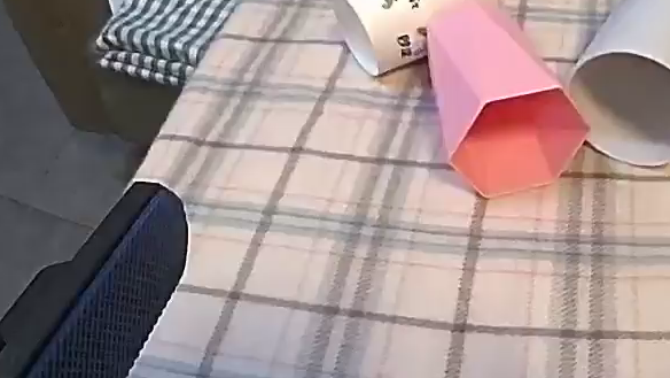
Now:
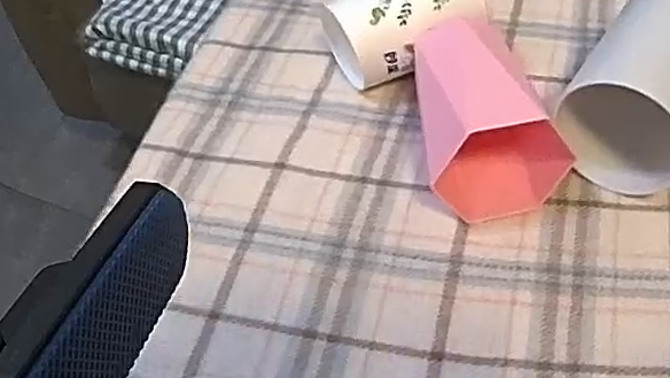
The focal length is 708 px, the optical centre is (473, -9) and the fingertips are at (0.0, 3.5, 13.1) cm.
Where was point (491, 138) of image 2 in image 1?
[507, 110]
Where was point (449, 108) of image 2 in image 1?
[464, 84]
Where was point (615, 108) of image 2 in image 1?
[628, 79]
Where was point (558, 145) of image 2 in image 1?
[572, 116]
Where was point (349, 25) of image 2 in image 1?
[362, 10]
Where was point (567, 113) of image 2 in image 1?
[579, 86]
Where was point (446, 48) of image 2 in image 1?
[459, 30]
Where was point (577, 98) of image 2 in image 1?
[590, 68]
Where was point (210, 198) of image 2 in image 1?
[227, 183]
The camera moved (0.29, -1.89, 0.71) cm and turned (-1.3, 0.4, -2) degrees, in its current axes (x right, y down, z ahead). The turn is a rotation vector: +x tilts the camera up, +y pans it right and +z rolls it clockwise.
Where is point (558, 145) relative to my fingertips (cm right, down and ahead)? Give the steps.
In image 1: (572, 116)
Lens distortion: small
Corrected for the turn = (572, 116) rotated by (1.3, -0.4, 2) degrees = (562, 103)
Parallax in y = 103 - 145 = -42 px
Pixels from centre = 103 - (-9) = 112 px
Depth = (focal length * move down - pixels from centre * move ahead) / parallax = (708 * (-1.89) - 112 * 0.71) / (-42) = (-1338.12 - 79.52) / (-42) = -1417.64 / (-42) = 33.8 cm
Right of the camera ≈ 4.1 cm
Down from the camera ≈ 7.5 cm
From the fingertips = (right, down, depth) - fingertips = (4.1, 7.5, 33.8) - (0.0, 3.5, 13.1) = (4.1, 4.0, 20.7) cm
If I closed now, would that point be between the fingertips? no
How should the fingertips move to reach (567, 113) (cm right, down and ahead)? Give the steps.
In image 1: (579, 86)
Lens distortion: small
Corrected for the turn = (579, 86) rotated by (1.3, -0.4, 2) degrees = (571, 73)
Parallax in y = 73 - 113 = -40 px
Pixels from centre = 73 - (-9) = 82 px
Depth = (focal length * move down - pixels from centre * move ahead) / parallax = (708 * (-1.89) - 82 * 0.71) / (-40) = (-1338.12 - 58.22) / (-40) = -1396.34 / (-40) = 34.9 cm
Right of the camera = (x - centre x) * depth / focal length = (567 - 473) * 34.9 / 708 = 4.6 cm
Down from the camera = (y - centre y) * depth / focal length = (113 - (-9)) * 34.9 / 708 = 6.0 cm
From the fingertips = (right, down, depth) - fingertips = (4.6, 6.0, 34.9) - (0.0, 3.5, 13.1) = (4.6, 2.5, 21.8) cm
If I closed now, would that point be between the fingertips? no
